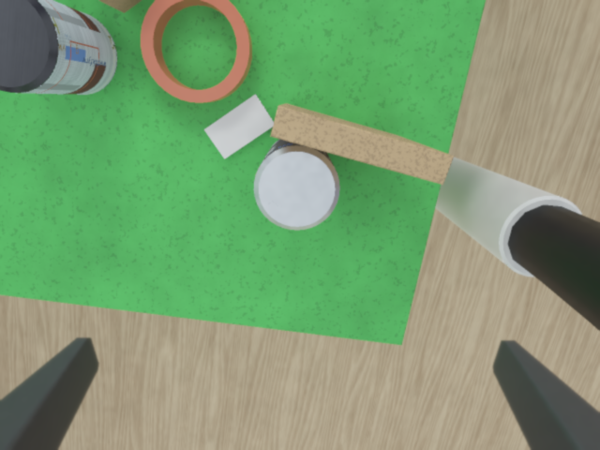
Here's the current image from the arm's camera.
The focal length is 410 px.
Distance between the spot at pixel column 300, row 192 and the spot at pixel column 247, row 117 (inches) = 5.5
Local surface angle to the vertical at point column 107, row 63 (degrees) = 0
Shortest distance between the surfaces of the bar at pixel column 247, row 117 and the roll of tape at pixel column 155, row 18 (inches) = 0.5
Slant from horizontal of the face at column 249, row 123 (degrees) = 0
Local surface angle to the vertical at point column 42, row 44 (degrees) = 90
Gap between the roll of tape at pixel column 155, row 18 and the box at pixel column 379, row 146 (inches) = 1.8
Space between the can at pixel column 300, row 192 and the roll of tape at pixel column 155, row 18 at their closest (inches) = 2.5
